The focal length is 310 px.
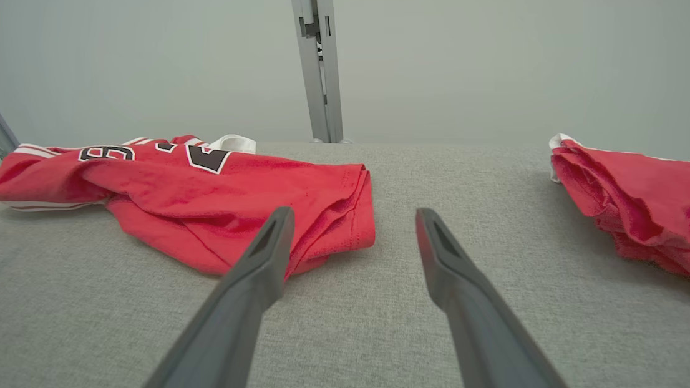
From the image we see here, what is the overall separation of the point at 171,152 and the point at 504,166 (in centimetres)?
35.6

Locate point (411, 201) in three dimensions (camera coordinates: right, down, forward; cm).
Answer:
(6.2, 0.7, 29.0)

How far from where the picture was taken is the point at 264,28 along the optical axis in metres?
0.629

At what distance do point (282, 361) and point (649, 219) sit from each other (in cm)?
23.4

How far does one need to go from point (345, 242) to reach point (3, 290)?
11.19 inches

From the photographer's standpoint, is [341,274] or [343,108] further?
[343,108]

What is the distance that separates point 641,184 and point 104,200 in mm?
465

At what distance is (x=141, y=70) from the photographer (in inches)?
28.68

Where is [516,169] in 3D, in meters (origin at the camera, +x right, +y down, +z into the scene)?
(0.185, -0.027, 0.332)

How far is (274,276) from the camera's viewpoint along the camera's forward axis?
0.084 metres

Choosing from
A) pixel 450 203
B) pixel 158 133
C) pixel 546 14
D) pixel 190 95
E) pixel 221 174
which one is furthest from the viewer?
pixel 158 133

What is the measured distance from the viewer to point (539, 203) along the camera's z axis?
0.278 m

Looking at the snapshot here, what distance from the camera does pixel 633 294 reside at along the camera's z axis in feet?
0.643

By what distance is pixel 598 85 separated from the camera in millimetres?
579

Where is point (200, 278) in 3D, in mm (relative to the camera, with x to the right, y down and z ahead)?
(-108, 63, 228)

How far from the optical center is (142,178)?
27.6 cm

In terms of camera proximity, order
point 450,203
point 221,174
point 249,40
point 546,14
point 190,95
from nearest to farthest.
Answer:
point 450,203 → point 221,174 → point 546,14 → point 249,40 → point 190,95

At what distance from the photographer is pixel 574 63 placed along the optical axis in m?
0.565

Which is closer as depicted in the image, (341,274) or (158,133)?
(341,274)

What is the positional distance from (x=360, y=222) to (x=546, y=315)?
0.435ft

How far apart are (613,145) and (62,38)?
50.95 inches

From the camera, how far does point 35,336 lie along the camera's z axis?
0.656ft

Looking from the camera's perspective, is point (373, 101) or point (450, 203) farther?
point (373, 101)
